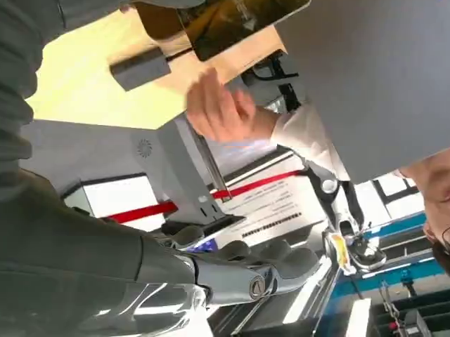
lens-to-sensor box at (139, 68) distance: 385 mm
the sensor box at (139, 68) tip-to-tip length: 68 mm
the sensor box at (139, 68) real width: 40 mm
